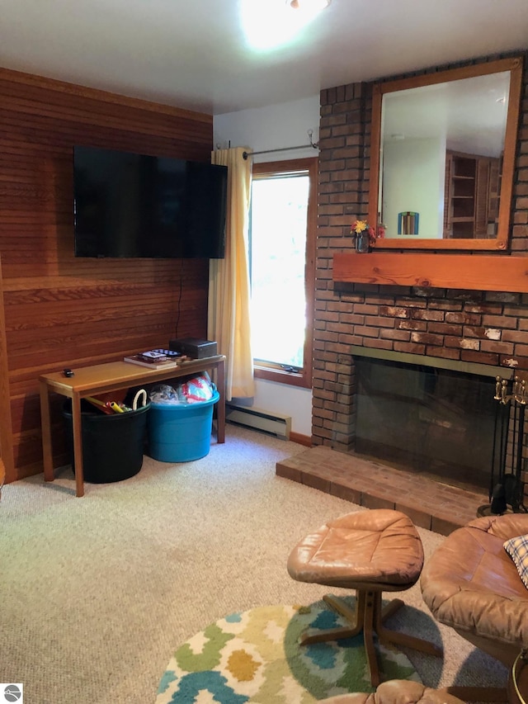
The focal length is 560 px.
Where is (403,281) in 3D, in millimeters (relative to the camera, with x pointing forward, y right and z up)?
(3127, 783, 397)

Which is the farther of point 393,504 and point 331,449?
point 331,449

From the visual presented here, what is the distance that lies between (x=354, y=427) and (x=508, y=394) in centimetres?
104

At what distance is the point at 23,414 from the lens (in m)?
3.31

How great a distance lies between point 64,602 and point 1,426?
1311 millimetres

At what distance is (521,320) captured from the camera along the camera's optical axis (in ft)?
9.32

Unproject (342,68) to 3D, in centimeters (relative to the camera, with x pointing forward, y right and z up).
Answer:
(299, 42, 152)

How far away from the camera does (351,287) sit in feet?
11.4

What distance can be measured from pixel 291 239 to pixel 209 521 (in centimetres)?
206

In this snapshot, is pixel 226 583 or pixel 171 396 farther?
pixel 171 396

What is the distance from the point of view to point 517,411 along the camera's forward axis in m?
2.89

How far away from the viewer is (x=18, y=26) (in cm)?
245

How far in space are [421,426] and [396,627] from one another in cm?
138

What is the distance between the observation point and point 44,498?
311 centimetres

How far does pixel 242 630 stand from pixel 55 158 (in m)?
2.73

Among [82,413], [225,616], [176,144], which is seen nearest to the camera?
[225,616]

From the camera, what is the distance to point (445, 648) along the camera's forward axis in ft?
6.68

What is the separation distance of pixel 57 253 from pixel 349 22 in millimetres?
2048

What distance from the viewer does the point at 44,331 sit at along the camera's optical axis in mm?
3342

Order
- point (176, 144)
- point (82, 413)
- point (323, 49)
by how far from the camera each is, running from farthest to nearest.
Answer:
point (176, 144) → point (82, 413) → point (323, 49)

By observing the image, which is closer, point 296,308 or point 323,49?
point 323,49

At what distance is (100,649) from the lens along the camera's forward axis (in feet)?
6.57

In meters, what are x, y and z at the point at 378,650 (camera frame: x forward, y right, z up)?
(2.01, 0.41, -1.08)
